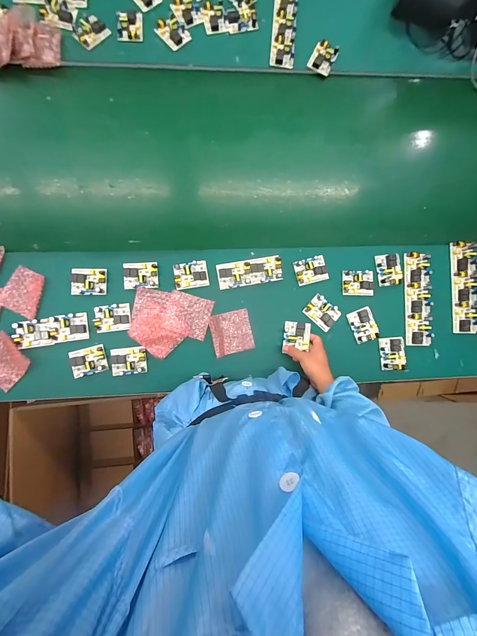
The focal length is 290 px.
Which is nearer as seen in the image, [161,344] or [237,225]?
[161,344]

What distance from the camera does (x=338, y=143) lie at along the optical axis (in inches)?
32.86

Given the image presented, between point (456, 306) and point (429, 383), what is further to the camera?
point (429, 383)

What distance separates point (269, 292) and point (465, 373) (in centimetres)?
55.1

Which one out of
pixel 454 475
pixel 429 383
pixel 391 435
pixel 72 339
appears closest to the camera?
pixel 454 475

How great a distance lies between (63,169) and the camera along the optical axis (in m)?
0.746

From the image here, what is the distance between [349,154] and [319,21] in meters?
0.374

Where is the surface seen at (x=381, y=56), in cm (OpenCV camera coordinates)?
(40.3, -73.8, 82.5)

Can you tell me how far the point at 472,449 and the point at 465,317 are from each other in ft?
5.092

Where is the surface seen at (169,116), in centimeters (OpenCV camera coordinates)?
(-18.0, -52.7, 76.6)

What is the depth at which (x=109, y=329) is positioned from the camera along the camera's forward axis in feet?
2.290

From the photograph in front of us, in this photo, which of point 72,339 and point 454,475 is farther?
point 72,339

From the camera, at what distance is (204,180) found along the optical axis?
2.530 ft

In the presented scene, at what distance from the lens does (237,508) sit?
261mm

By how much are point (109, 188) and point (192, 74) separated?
14.90 inches

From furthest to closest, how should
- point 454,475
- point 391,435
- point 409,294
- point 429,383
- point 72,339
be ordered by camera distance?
point 429,383 → point 409,294 → point 72,339 → point 391,435 → point 454,475

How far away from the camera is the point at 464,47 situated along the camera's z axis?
0.862 meters

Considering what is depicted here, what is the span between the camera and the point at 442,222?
0.793 meters

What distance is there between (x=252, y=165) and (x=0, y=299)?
704 millimetres

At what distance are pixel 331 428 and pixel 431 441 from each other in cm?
203.1

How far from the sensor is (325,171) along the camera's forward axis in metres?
0.816

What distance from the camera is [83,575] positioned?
0.629 feet

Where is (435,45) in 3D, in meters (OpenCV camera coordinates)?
(0.570, -0.790, 0.846)
